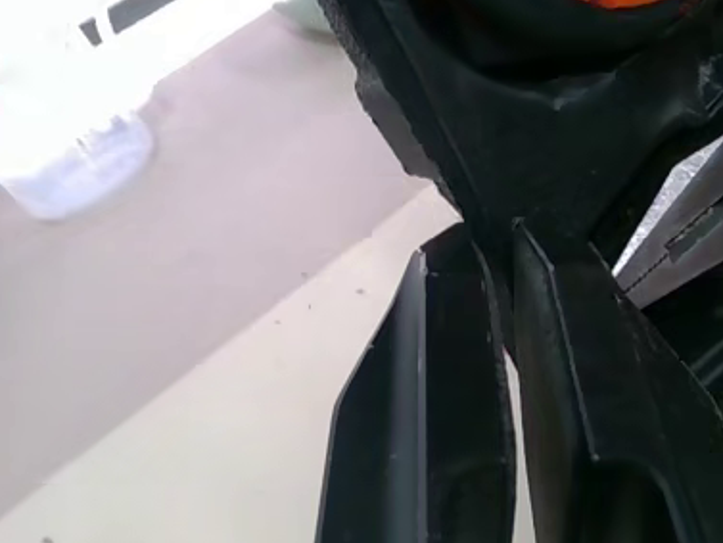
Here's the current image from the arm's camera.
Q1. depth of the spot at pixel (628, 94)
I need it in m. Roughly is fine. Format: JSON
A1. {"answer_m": 0.11}

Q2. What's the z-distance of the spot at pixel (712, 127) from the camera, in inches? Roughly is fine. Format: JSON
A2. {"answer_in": 5}

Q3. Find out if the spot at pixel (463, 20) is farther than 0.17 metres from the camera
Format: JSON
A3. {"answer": false}

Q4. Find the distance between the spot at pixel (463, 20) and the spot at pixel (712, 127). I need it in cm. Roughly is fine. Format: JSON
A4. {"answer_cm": 5}

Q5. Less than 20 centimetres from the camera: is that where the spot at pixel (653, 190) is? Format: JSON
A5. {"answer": true}

